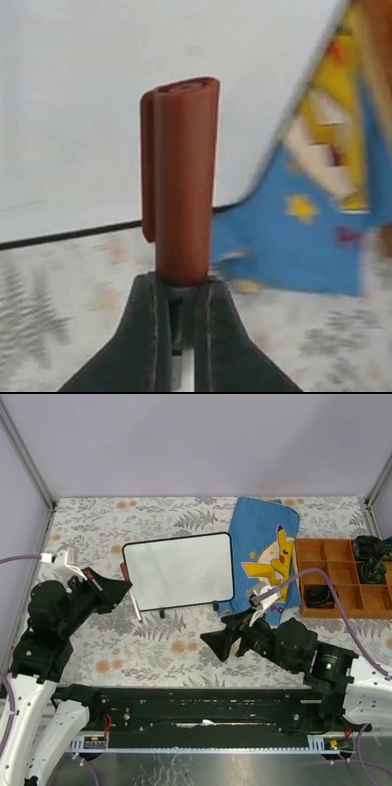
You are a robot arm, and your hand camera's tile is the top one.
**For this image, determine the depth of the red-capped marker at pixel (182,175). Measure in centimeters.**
~12.8 centimeters

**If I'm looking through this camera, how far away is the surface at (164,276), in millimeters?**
~136 millimeters

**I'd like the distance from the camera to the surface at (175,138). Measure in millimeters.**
~125 millimeters

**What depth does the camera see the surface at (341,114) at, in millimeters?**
~628 millimeters

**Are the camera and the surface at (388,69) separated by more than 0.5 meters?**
yes

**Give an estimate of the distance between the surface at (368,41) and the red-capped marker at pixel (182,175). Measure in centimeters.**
~57.7 centimeters

